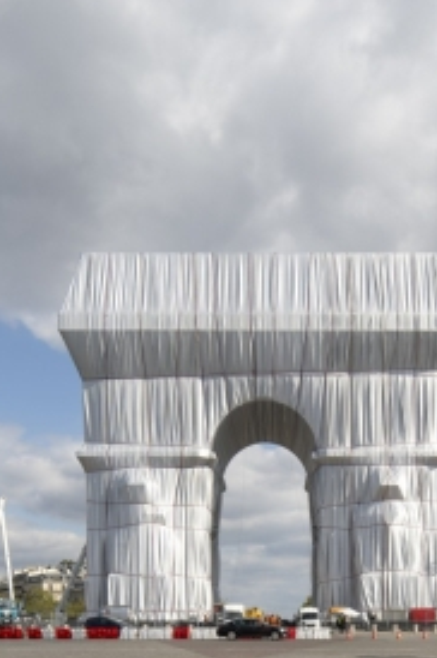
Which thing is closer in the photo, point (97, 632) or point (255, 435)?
point (97, 632)

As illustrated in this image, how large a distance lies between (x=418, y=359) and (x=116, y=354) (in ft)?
47.7

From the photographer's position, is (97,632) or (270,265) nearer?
(97,632)

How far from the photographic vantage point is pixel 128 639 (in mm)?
43709

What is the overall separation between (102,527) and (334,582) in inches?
448

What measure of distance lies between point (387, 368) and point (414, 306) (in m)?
3.29

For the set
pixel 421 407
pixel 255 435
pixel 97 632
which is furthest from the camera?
pixel 255 435

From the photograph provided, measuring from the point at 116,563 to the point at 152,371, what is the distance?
914 centimetres

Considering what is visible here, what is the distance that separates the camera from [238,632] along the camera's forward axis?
4559 cm

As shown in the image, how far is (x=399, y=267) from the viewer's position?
184ft

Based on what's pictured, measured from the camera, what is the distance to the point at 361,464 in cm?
5527

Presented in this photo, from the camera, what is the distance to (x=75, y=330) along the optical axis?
54.8 meters

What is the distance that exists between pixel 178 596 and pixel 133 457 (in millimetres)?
6805

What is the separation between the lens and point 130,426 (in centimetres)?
5594

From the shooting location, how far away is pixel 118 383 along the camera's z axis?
184 feet

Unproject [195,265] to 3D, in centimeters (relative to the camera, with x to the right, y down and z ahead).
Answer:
(-110, -309, 5633)

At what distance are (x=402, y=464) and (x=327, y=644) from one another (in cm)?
1949

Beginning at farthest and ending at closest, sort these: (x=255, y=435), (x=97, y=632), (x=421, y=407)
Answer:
(x=255, y=435) > (x=421, y=407) > (x=97, y=632)

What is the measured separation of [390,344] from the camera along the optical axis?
55.1 metres

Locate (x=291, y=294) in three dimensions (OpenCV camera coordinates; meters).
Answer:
(3.55, -1.67, 55.71)

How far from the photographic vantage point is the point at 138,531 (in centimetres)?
5367

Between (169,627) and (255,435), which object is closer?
(169,627)

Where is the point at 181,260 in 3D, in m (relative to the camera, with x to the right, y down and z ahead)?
(-1.80, -3.33, 56.54)
